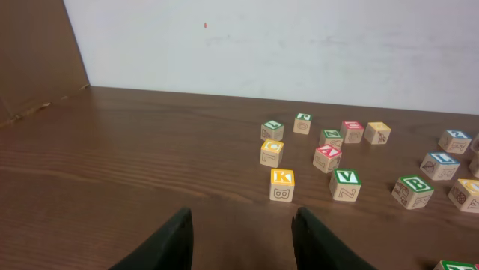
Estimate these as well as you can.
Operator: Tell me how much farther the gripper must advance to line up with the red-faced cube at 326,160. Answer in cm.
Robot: About 23.8 cm.
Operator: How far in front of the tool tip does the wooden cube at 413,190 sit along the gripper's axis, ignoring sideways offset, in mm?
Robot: About 169 mm.
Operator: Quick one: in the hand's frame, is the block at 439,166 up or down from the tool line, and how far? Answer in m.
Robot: The TCP, moving up or down in the gripper's own frame to center on the block at 439,166, needs to go 0.120 m down.
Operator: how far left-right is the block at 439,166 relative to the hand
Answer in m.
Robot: Roughly 0.287 m right.
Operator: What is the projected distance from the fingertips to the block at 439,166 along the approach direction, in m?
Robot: 0.223 m or so.
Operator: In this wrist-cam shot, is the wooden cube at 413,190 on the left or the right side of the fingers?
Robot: It's right for the wooden cube at 413,190.
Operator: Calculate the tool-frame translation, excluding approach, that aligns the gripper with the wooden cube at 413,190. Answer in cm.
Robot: Aligning the claw with the wooden cube at 413,190 in the tool frame takes 21.5 cm right and 12.2 cm down.
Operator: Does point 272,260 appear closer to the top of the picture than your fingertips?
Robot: No.
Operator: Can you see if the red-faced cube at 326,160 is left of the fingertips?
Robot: no
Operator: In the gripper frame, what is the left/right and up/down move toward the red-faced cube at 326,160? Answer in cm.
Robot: The gripper should go 12.7 cm right and 12.0 cm down.
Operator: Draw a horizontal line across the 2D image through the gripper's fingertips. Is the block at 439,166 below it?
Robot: No.
